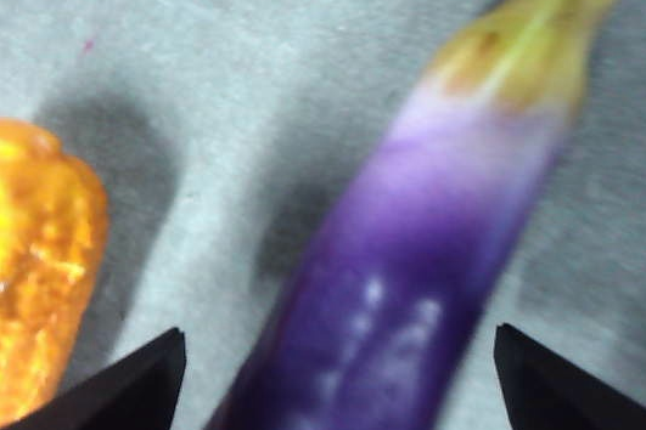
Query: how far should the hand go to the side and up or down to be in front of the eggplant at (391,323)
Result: 9 mm right and 16 mm up
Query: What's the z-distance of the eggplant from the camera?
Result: 102 mm
